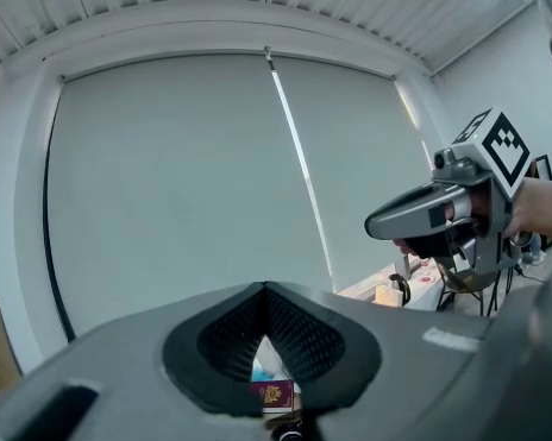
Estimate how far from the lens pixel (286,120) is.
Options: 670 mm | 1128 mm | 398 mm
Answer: 1128 mm
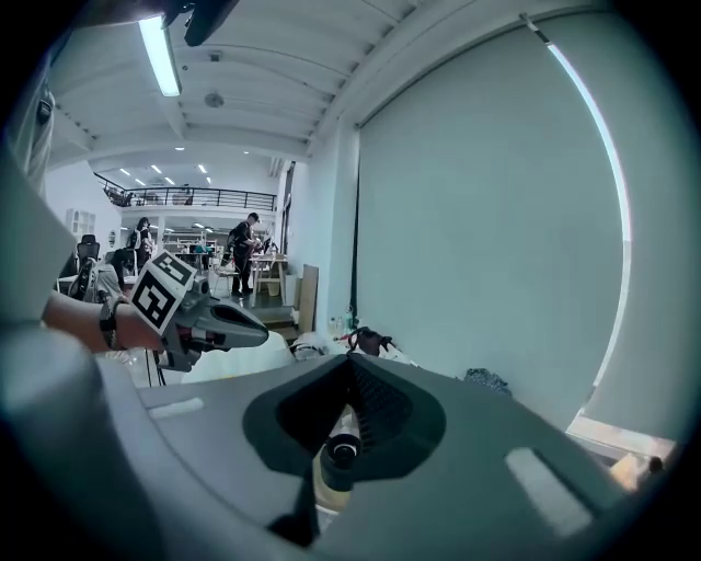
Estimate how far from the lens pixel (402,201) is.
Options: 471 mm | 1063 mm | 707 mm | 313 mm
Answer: 1063 mm
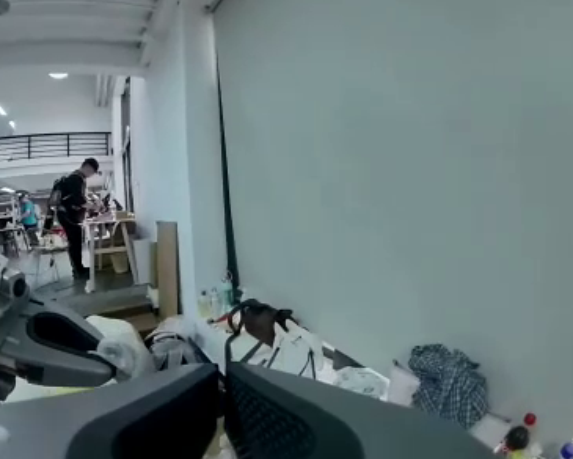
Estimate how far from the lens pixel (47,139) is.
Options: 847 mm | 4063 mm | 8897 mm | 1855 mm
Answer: 4063 mm
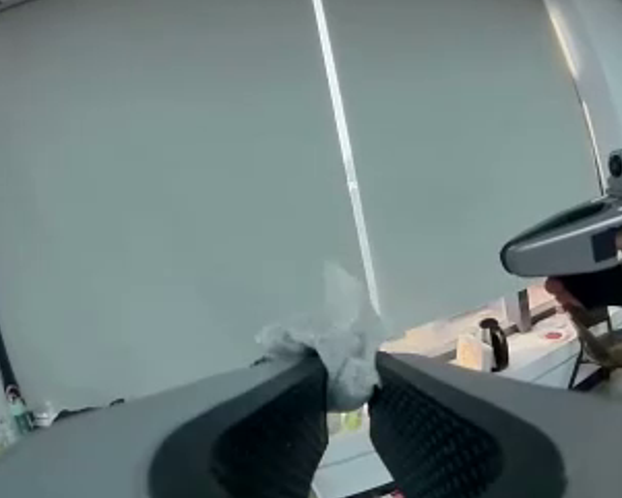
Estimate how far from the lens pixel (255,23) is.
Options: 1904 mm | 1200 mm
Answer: 1200 mm
